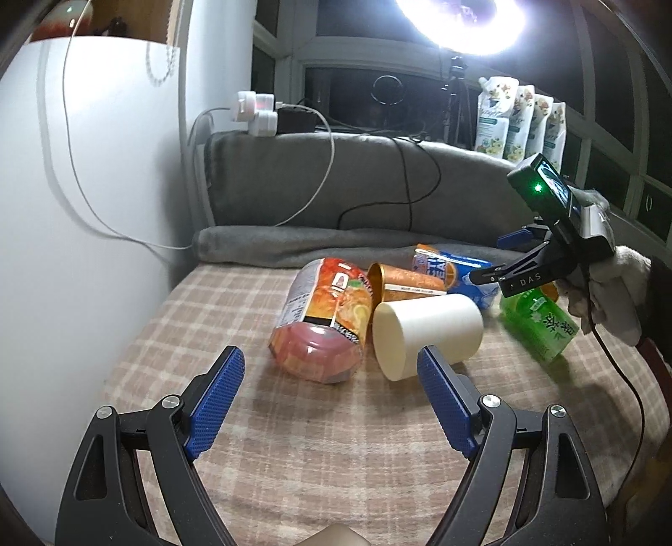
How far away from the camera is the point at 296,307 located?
19.6cm

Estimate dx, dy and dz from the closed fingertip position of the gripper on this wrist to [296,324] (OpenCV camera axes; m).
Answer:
(-0.025, -0.003, 0.050)

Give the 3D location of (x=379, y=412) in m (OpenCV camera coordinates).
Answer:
(0.041, 0.112, 0.195)

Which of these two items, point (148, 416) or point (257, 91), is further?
point (257, 91)

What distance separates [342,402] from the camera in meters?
0.20

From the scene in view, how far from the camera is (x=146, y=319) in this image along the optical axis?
31.8 cm

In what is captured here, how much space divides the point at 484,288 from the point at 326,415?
0.24 meters

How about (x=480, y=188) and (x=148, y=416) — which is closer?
(x=148, y=416)

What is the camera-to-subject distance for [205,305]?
0.986 feet

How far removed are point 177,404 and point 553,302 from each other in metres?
0.36

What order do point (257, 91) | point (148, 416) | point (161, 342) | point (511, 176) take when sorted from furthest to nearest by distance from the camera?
point (257, 91), point (161, 342), point (511, 176), point (148, 416)

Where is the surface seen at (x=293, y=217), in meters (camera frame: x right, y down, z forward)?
(-0.060, -0.098, 0.399)

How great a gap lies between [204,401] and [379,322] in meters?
0.18

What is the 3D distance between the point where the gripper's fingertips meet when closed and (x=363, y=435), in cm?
10.2

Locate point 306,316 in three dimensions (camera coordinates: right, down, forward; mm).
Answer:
(-18, 26, 184)

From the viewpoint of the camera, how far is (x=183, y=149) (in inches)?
13.76

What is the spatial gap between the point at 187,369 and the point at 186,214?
30.6 centimetres

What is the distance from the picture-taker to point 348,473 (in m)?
0.15

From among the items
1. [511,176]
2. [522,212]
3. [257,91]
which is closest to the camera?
[511,176]

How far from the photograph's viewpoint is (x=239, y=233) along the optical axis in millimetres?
367

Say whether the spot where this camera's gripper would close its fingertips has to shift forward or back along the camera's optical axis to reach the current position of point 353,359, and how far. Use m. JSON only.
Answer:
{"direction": "forward", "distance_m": 0.059}

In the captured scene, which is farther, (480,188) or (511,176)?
(480,188)

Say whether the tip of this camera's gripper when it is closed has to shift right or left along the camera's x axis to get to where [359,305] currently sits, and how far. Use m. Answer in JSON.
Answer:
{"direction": "right", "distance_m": 0.024}

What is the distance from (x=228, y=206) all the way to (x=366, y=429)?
1.249ft

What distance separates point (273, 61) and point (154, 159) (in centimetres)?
80.8

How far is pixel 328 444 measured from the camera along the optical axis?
0.17 metres

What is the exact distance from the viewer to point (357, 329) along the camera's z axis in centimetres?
19.5
